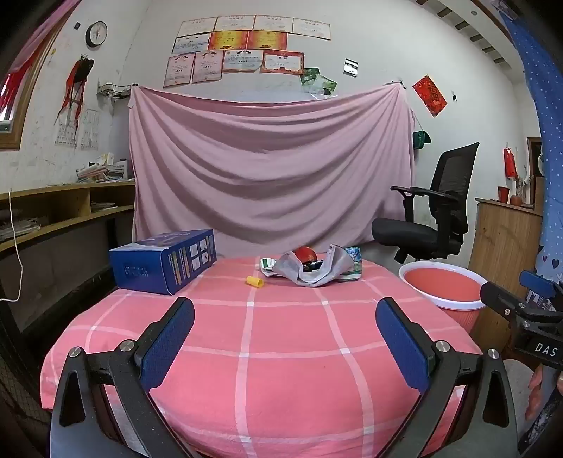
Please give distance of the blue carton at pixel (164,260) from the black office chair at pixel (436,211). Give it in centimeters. Roughly 88.8 cm.
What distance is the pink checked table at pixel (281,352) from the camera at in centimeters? Roughly 20.1 cm.
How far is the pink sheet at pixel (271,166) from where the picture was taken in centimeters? Roughly 116.7 cm.
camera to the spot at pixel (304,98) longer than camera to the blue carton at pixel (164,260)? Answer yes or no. Yes.
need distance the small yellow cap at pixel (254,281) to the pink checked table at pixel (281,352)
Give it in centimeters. Roughly 17.1 cm.
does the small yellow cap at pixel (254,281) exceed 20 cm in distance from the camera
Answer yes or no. Yes.
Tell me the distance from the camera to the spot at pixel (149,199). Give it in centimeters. Roughly 104.5 cm.
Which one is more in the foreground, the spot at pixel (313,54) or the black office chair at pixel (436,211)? The black office chair at pixel (436,211).
